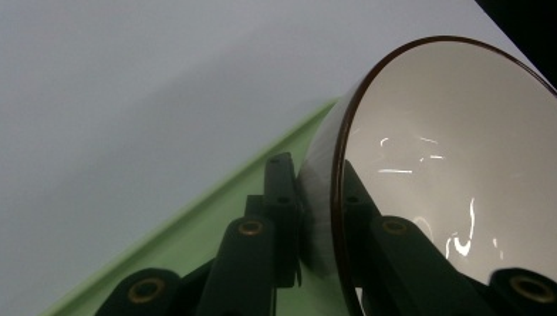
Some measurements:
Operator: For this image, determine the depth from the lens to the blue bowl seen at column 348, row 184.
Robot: No blue bowl visible.
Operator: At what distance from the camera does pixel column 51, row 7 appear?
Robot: Roughly 0.144 m.
